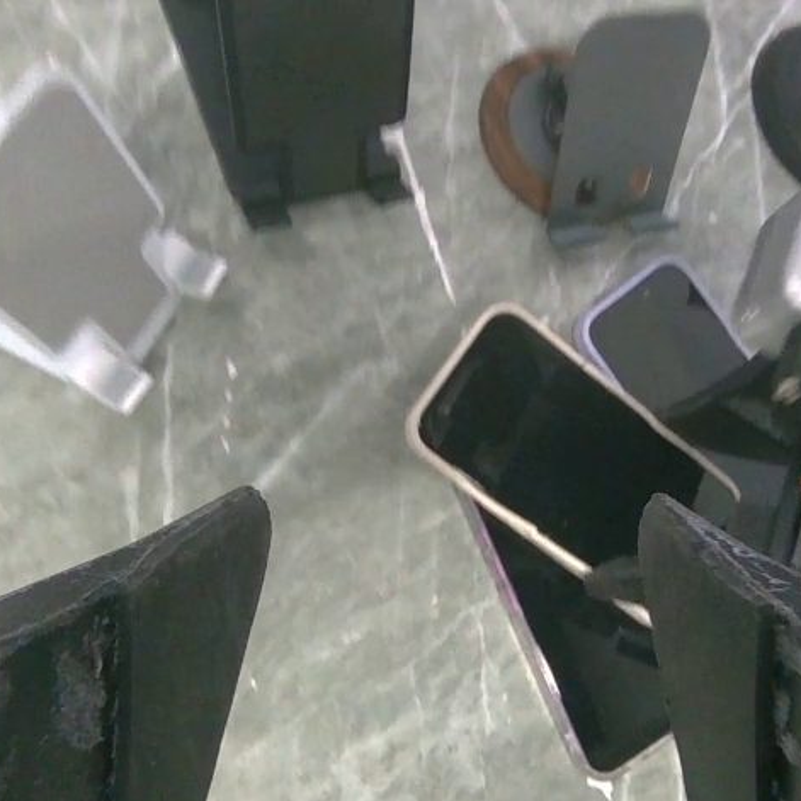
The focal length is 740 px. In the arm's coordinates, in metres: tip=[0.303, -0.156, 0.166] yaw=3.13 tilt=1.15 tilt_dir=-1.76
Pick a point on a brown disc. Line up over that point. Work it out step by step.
Brown disc: pixel (500, 133)
Spot straight below the gripper: (323, 540)
Error right in the image ~ 0.071 m
Error up in the image ~ 0.192 m
Image right, in the arm's axes = (cos(yaw), sin(yaw)) = (cos(3.13), sin(3.13)) = (-1.000, 0.012)
Image up, in the arm's axes = (-sin(yaw), cos(yaw)) = (-0.012, -1.000)
Move = error right * image right + error up * image up = 0.071 * (-1.000, 0.012) + 0.192 * (-0.012, -1.000) = (-0.073, -0.191) m
New position = tip + move = (0.303, -0.156) + (-0.073, -0.191) = (0.230, -0.347) m
Length of the move = sqrt((-0.073)**2 + (-0.191)**2) = 0.204 m
Already lined up (within 0.02 m)? 0.204 >= 0.02, so no
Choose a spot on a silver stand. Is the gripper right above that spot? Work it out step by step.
Silver stand: pixel (43, 211)
Spot straight below the gripper: (323, 540)
Error right in the image ~ -0.097 m
Error up in the image ~ 0.086 m
Image right, in the arm's axes = (cos(yaw), sin(yaw)) = (cos(3.13), sin(3.13)) = (-1.000, 0.012)
Image up, in the arm's axes = (-sin(yaw), cos(yaw)) = (-0.012, -1.000)
Move = error right * image right + error up * image up = -0.097 * (-1.000, 0.012) + 0.086 * (-0.012, -1.000) = (0.096, -0.087) m
New position = tip + move = (0.303, -0.156) + (0.096, -0.087) = (0.399, -0.243) m
Length of the move = sqrt(0.096**2 + (-0.087)**2) = 0.130 m
Lined up (within 0.02 m)? 0.130 >= 0.02, so no
